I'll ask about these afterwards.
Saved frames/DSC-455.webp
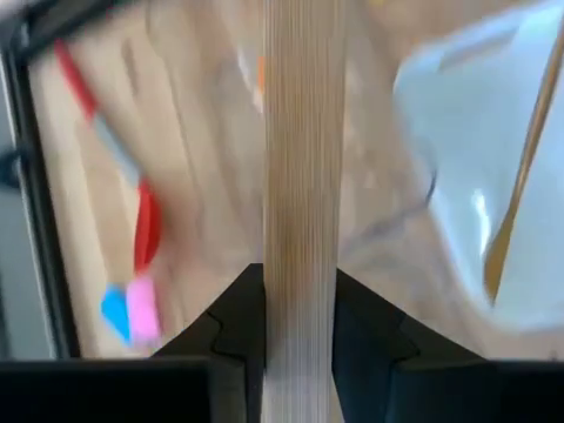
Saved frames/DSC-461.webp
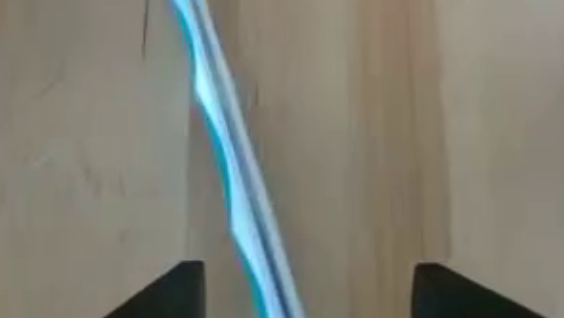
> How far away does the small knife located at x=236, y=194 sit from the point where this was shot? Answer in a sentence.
The camera sees the small knife located at x=236, y=194 at a depth of 151 millimetres.
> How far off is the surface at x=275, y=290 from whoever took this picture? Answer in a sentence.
In this image, the depth of the surface at x=275, y=290 is roughly 150 millimetres.
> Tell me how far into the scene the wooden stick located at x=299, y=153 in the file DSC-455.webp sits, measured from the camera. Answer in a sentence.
The depth of the wooden stick located at x=299, y=153 in the file DSC-455.webp is 79 millimetres.
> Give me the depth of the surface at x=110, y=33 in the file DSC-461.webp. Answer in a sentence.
Along the camera's viewing axis, the surface at x=110, y=33 in the file DSC-461.webp is 147 millimetres out.
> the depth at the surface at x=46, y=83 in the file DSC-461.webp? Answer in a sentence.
The distance between the camera and the surface at x=46, y=83 in the file DSC-461.webp comes out to 140 millimetres.
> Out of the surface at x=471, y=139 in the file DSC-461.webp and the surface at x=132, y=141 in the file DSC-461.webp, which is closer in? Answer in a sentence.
Weighing the surface at x=471, y=139 in the file DSC-461.webp against the surface at x=132, y=141 in the file DSC-461.webp for camera distance, the nearer is the surface at x=132, y=141 in the file DSC-461.webp.
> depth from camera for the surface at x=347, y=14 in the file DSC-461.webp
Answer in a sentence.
The surface at x=347, y=14 in the file DSC-461.webp sits 172 millimetres from the camera.
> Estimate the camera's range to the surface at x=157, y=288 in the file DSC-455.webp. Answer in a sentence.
The depth of the surface at x=157, y=288 in the file DSC-455.webp is 391 millimetres.
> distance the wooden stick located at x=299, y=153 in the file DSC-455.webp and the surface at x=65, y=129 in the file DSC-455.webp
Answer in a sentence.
Measured in 3D, the distance from the wooden stick located at x=299, y=153 in the file DSC-455.webp to the surface at x=65, y=129 in the file DSC-455.webp is 475 millimetres.
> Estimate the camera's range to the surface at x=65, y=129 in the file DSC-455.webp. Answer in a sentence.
The range from the camera to the surface at x=65, y=129 in the file DSC-455.webp is 456 millimetres.
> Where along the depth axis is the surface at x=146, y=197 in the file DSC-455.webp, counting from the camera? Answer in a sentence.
The surface at x=146, y=197 in the file DSC-455.webp lies at roughly 382 millimetres from the camera.
